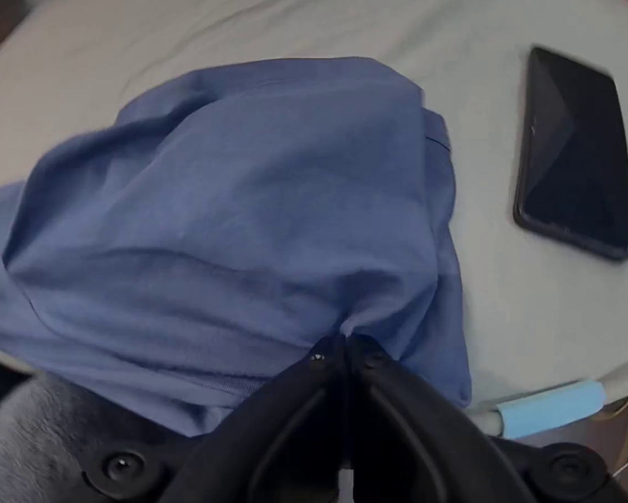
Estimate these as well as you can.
Query: What distance separates the surface at [208, 199] from the camera? [centimeters] Digits only.
Result: 14
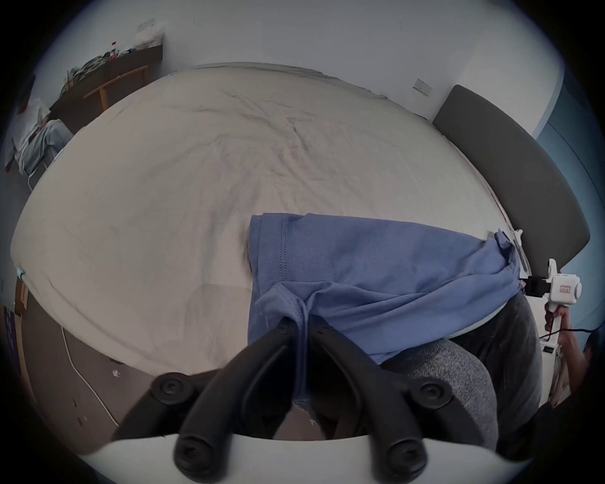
Query: What distance separates the surface at [312, 269] from the camera? [centimeters] Digits only.
Result: 15
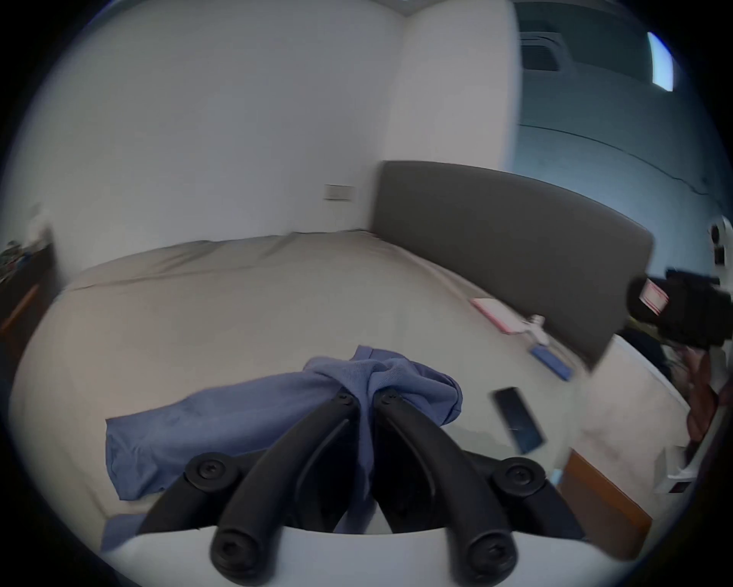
Query: What distance separates the surface at [403, 219] from the camera? [centimeters] Digits only.
Result: 115
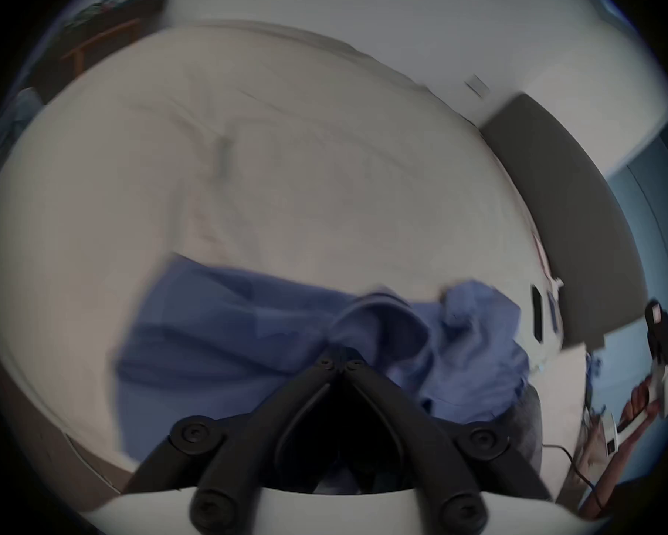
Query: What distance separates the surface at [405, 135] from the camera? [centimeters] Digits only.
Result: 35
